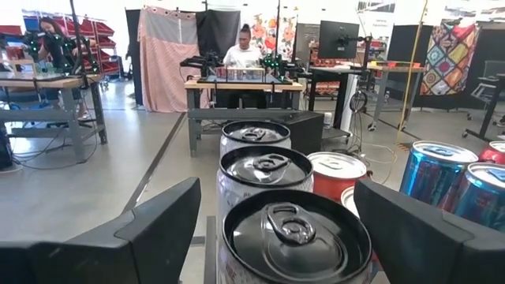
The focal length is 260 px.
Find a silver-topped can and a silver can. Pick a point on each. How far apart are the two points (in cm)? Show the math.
Silver-topped can: pixel (439, 161), depth ~ 22.1 cm
Silver can: pixel (246, 132), depth ~ 19.8 cm
Offset in the image plane ~ 16.9 cm
Depth offset = 22.1 - 19.8 = 2.3 cm
Straight-line distance = sqrt(offset in the image plane**2 + depth offset**2) = sqrt(16.9**2 + 2.3**2) = 17.1 cm
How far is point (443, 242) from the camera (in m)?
0.062
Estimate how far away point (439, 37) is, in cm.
471.4
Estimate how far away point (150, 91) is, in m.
4.297
